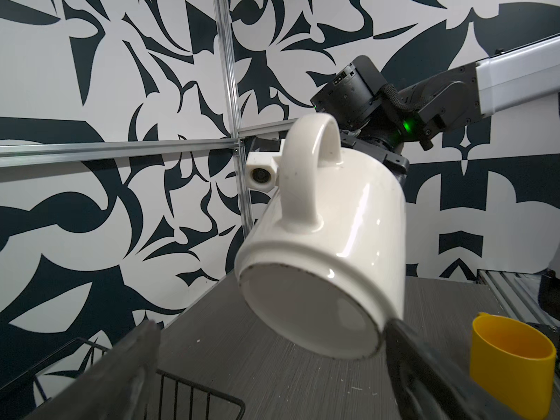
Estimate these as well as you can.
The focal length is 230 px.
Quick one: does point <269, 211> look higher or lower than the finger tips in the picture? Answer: higher
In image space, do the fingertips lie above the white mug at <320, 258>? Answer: no
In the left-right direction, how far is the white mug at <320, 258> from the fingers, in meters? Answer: right by 0.020 m
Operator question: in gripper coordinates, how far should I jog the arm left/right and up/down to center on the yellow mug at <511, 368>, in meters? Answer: right by 0.330 m, down by 0.243 m
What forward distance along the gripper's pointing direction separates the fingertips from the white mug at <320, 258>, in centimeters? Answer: 0.9 cm
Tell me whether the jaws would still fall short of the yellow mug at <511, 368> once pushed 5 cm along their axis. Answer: yes
